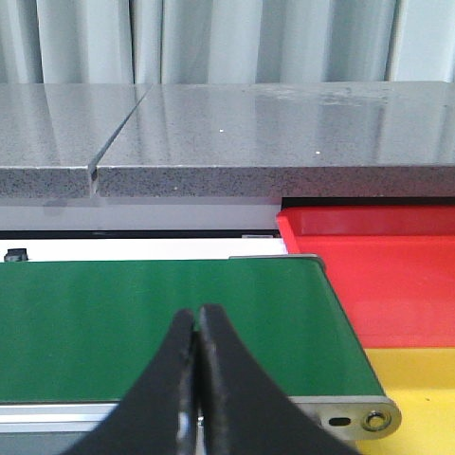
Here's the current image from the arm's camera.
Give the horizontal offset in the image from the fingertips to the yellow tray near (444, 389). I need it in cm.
Probably 17.4 centimeters to the right.
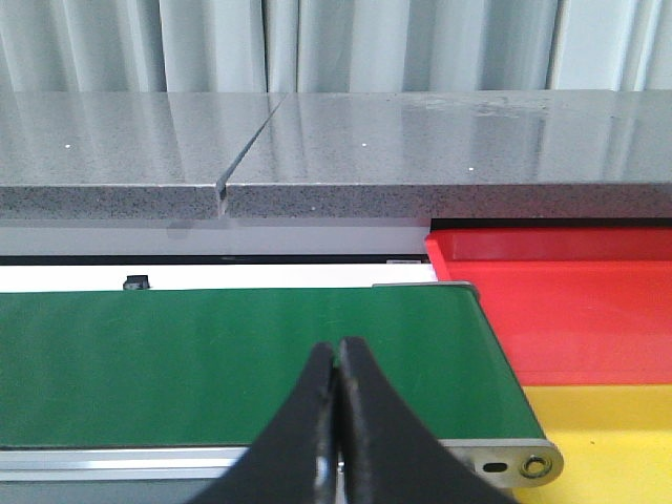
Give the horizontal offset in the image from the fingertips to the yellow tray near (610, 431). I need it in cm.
Probably 17.5 centimeters to the right.
